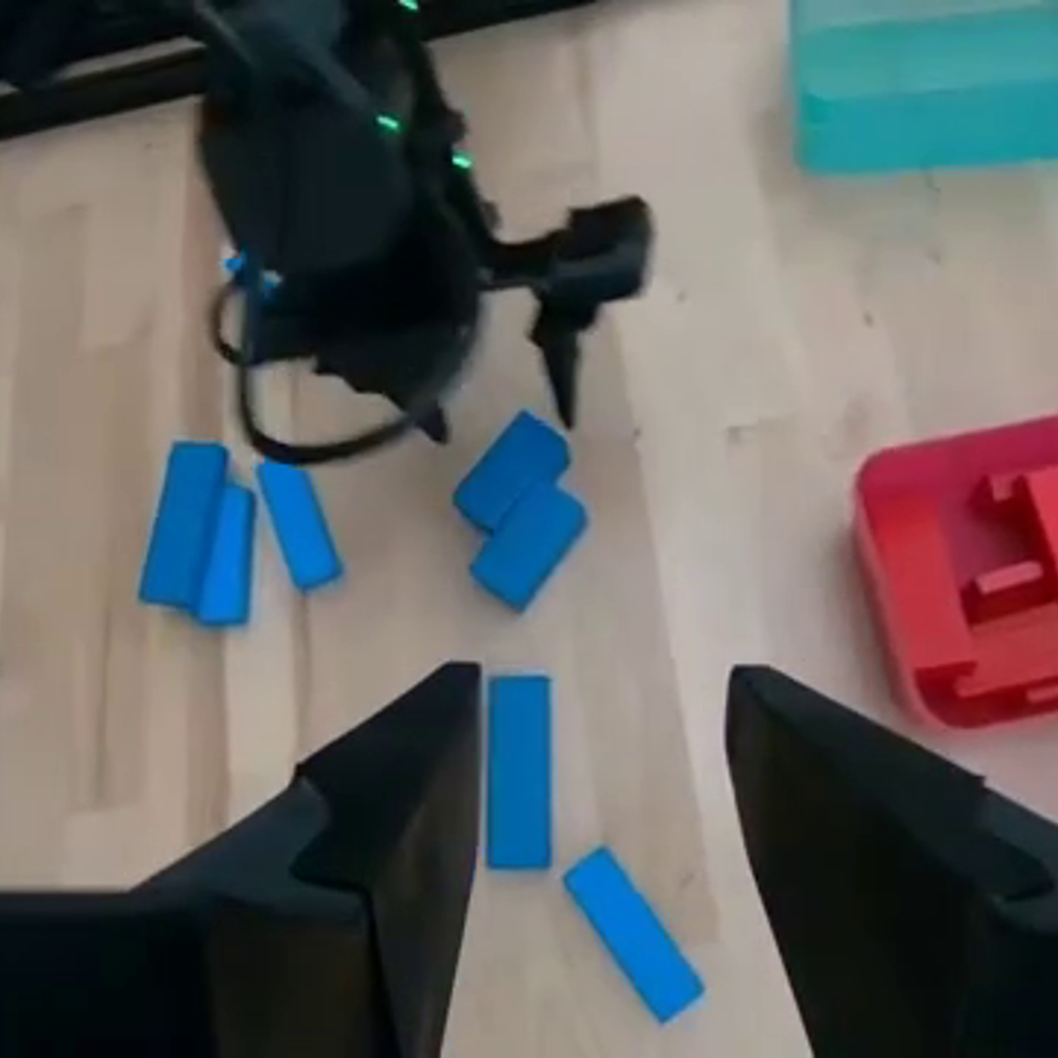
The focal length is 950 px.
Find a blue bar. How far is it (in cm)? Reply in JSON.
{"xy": [201, 459], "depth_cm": 52.2}
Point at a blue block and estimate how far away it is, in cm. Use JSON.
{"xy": [645, 950], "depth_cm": 41.6}
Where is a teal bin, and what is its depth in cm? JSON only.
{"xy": [1024, 54], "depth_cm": 54.1}
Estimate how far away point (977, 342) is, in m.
0.494
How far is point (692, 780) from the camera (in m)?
0.450
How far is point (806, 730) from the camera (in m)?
0.086
